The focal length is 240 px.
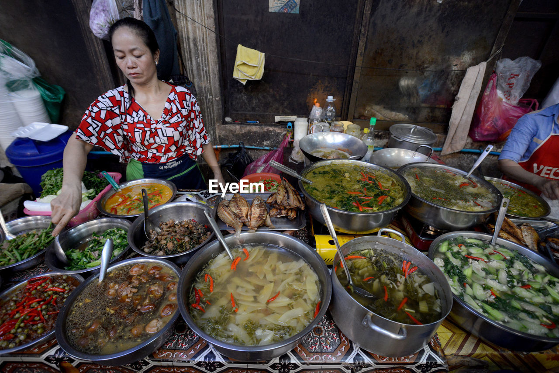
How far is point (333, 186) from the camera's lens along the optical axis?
2.46m

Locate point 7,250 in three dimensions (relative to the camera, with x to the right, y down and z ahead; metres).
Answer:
(-2.41, 0.57, 2.11)

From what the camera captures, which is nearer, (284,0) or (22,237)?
(22,237)

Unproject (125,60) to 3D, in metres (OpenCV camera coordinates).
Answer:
(-1.67, -1.37, 2.60)

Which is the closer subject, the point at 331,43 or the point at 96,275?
the point at 96,275

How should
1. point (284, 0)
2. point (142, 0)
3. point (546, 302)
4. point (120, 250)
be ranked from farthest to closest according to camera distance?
point (284, 0) → point (142, 0) → point (120, 250) → point (546, 302)

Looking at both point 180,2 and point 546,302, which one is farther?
point 180,2

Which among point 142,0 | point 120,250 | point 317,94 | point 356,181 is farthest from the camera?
point 317,94

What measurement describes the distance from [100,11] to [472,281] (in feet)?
20.4

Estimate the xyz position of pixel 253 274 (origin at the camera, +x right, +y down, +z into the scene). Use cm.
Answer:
(-20, 68, 183)

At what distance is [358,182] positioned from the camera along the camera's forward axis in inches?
99.6

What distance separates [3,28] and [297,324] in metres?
7.49

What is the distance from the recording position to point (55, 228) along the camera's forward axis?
6.66ft

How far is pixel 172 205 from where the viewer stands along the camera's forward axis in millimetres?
2418

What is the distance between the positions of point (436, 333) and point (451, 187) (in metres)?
1.50

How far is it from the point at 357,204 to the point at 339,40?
14.7ft

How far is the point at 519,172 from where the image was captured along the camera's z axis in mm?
3174

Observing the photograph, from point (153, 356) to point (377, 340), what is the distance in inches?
52.4

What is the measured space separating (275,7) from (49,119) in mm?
5342

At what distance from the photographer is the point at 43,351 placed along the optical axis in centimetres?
146

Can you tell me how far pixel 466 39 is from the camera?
5.01m

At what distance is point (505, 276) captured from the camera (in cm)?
178

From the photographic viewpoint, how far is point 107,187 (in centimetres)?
291
